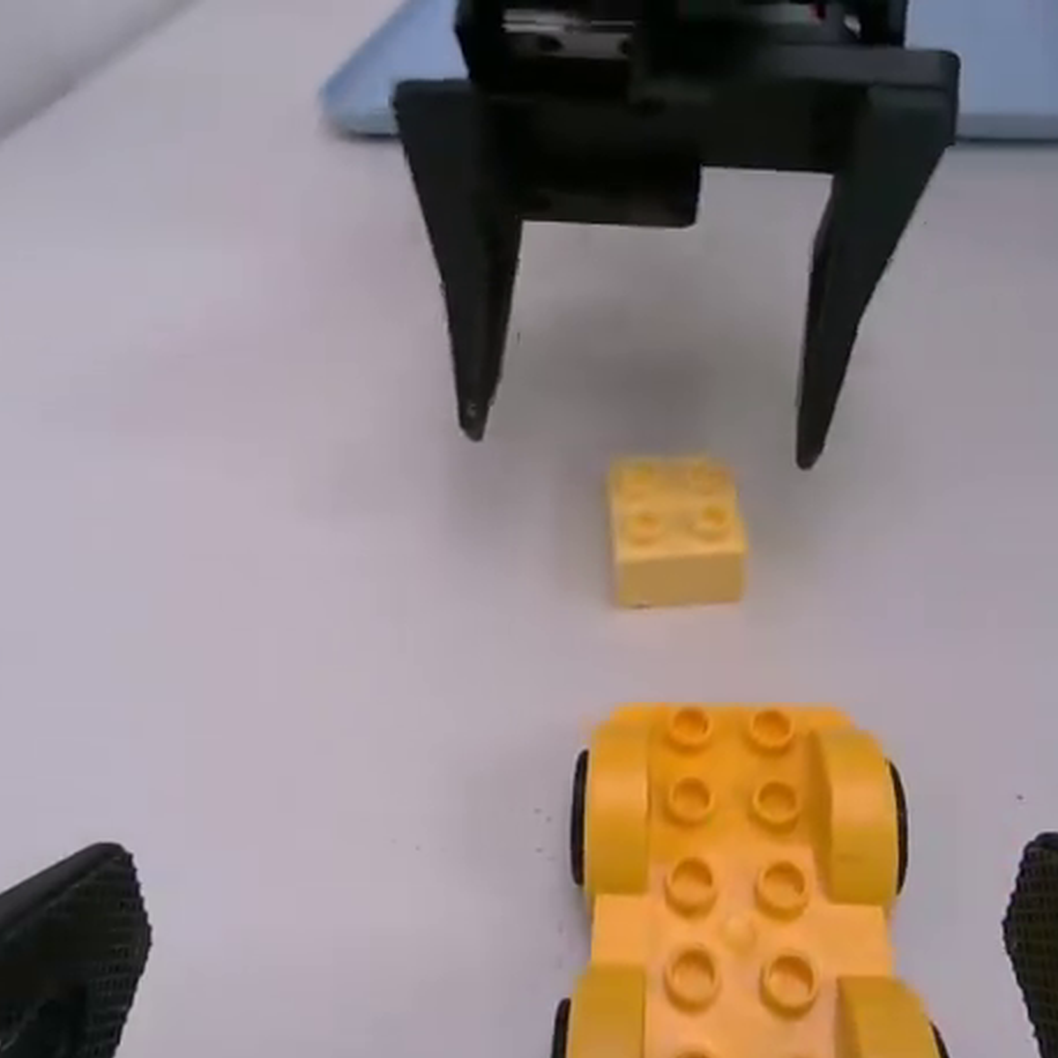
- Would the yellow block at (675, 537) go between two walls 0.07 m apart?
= yes
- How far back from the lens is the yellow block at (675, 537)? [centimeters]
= 22.7
